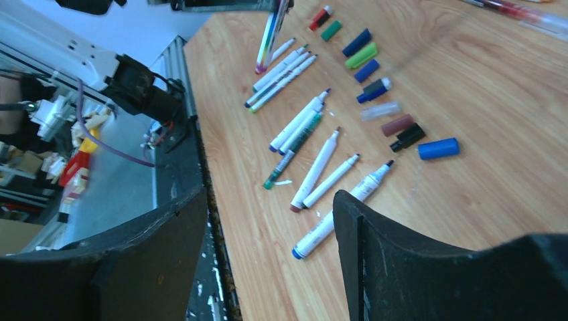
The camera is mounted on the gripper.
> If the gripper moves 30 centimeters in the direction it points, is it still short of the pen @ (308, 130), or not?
No
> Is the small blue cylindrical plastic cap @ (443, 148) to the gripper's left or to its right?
right
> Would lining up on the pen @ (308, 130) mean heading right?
Yes
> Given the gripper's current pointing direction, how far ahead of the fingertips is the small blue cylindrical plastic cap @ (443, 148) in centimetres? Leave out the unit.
8.5
